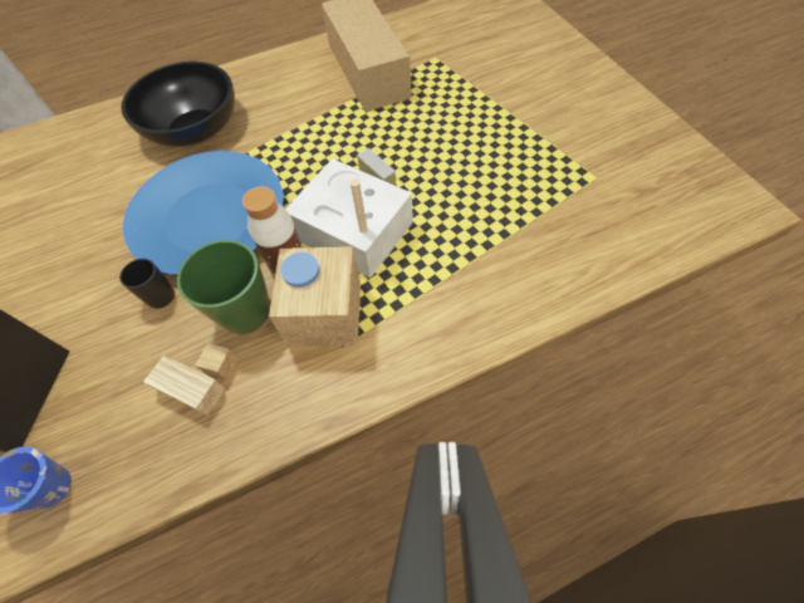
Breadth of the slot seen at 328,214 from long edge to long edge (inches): 0.7 in
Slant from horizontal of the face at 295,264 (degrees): 0°
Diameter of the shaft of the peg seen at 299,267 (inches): 1.4 in
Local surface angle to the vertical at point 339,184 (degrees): 90°
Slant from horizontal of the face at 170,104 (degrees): 38°
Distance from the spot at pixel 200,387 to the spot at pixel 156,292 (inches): 4.9 in
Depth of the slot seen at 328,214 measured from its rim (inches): 0.3 in
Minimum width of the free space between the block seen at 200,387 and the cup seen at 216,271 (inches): 1.9 in
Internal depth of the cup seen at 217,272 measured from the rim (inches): 2.8 in
